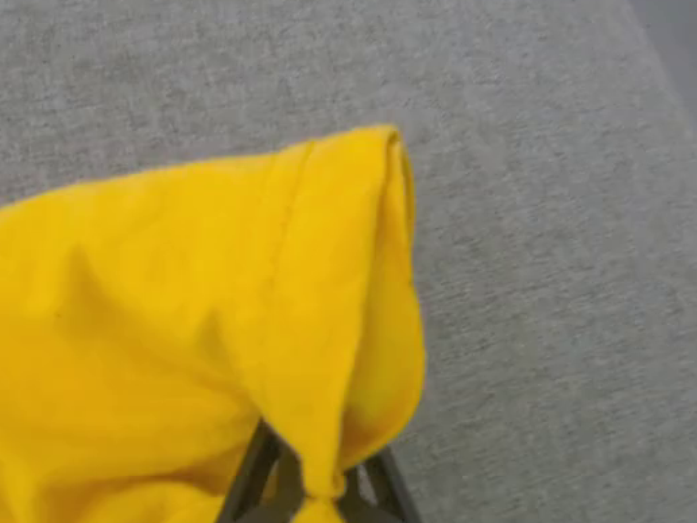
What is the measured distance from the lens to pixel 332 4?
0.597ft

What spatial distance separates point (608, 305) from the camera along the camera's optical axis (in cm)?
15.9

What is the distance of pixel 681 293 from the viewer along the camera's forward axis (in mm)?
164

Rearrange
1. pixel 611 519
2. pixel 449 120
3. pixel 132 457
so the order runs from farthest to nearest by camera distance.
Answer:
pixel 449 120 > pixel 611 519 > pixel 132 457

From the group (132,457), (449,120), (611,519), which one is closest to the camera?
(132,457)

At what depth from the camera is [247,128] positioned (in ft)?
0.533

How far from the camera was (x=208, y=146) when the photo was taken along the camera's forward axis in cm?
15.9

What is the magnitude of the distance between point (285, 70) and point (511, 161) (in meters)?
0.061

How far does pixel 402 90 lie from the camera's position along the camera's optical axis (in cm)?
17.4

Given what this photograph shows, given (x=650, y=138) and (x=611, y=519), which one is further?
(x=650, y=138)

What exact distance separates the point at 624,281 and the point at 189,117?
0.112 meters

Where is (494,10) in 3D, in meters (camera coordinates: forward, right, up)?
(0.191, 0.040, 0.068)

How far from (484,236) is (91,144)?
95 mm

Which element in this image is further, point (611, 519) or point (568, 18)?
point (568, 18)

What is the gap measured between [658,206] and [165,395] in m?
0.132

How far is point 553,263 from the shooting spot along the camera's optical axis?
16.1 cm

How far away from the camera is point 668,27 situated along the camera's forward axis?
2.095 feet

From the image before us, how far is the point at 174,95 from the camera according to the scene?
16.4cm

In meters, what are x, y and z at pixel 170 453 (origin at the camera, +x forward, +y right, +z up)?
(0.110, -0.031, -0.033)

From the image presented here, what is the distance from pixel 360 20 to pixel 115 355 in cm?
11.4

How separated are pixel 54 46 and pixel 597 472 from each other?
0.163 metres

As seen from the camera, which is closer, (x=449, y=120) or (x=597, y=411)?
(x=597, y=411)

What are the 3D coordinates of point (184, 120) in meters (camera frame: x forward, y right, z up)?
(0.161, -0.040, 0.033)
